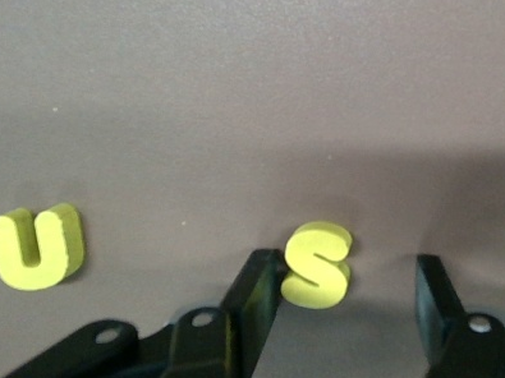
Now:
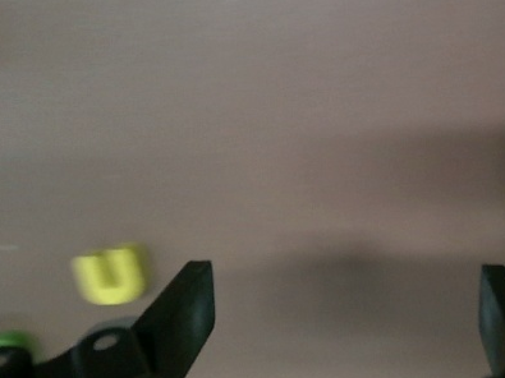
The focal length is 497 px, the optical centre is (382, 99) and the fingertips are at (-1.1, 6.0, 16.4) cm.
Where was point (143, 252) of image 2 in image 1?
[83, 223]
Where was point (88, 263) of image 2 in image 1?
[13, 228]
